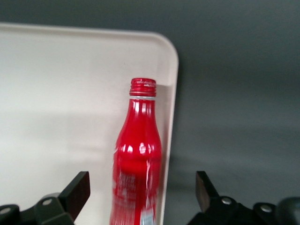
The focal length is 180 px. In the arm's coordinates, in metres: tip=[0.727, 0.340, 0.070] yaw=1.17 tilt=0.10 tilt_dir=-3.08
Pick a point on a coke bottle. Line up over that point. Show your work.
Coke bottle: at (137, 176)
Spot straight below the gripper: (145, 158)
Offset right in the picture: about -0.010 m
Offset up in the picture: about -0.020 m
Picture right, in the arm's axes = (cos(yaw), sin(yaw)) = (cos(1.17), sin(1.17)) = (0.390, 0.921)
Picture up, in the arm's axes = (-sin(yaw), cos(yaw)) = (-0.921, 0.390)
Move = offset right * picture right + offset up * picture up = -0.010 * (0.390, 0.921) + (-0.020) * (-0.921, 0.390) = (0.015, -0.017) m
Goal = tip + move = (0.727, 0.340) + (0.015, -0.017) = (0.742, 0.323) m
Length of the move = sqrt(0.015^2 + (-0.017)^2) = 0.023 m
Lined up to begin with (within 0.02 m)? 0.023 >= 0.02, so no
